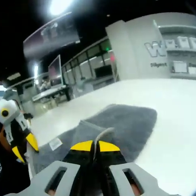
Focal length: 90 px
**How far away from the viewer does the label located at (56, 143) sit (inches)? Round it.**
8

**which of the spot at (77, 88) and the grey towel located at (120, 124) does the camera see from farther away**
spot at (77, 88)

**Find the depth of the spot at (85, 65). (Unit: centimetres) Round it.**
449

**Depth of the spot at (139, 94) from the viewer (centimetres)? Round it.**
46

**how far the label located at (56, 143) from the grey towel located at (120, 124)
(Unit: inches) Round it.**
8

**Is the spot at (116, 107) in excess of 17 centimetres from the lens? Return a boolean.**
true

